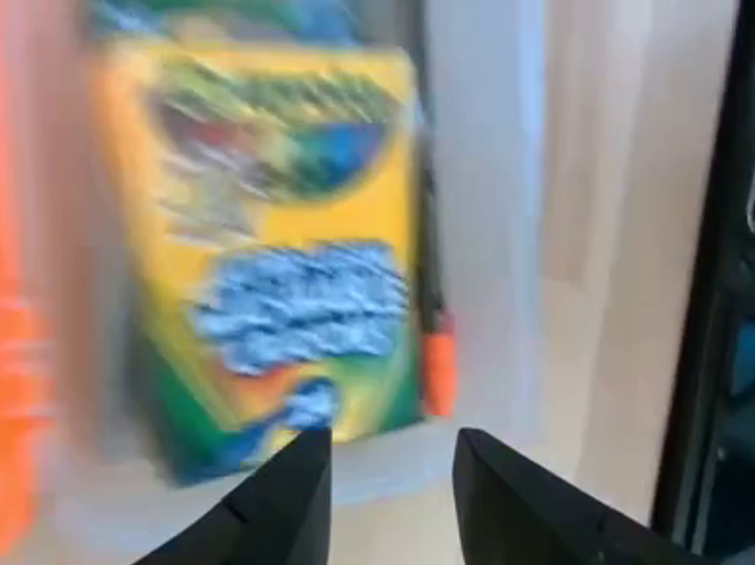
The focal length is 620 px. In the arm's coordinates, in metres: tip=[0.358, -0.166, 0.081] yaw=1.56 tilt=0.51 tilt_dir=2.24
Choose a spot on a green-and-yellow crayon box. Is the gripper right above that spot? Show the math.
Green-and-yellow crayon box: at (262, 133)
Spot straight below the gripper: (261, 408)
Error right in the image ≈ -0.013 m
Error up in the image ≈ 0.067 m
Image right, in the arm's axes = (cos(yaw), sin(yaw)) = (cos(1.56), sin(1.56)) = (0.011, 1.000)
Image up, in the arm's axes = (-sin(yaw), cos(yaw)) = (-1.000, 0.011)
Move = error right × image right + error up × image up = -0.013 × (0.011, 1.000) + 0.067 × (-1.000, 0.011) = (-0.067, -0.012) m
Target = tip + move = (0.358, -0.166) + (-0.067, -0.012) = (0.291, -0.178) m
Distance to move = √((-0.067)² + (-0.012)²) = 0.068 m
Lined up (within 0.02 m)? 0.068 ≥ 0.02, so no
